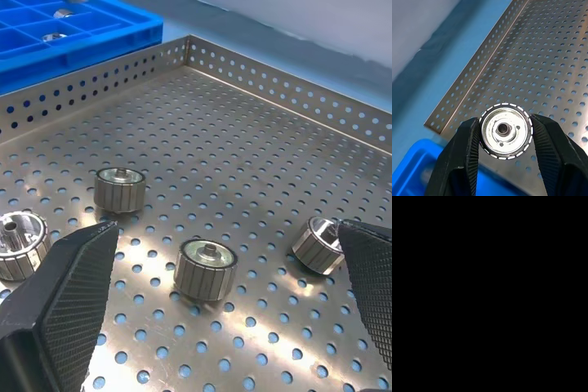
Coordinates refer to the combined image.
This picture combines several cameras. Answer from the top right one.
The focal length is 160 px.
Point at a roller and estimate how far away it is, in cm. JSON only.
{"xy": [505, 130], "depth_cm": 10.5}
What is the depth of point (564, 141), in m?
0.071
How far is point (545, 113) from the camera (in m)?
0.235
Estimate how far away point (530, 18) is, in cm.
35.9
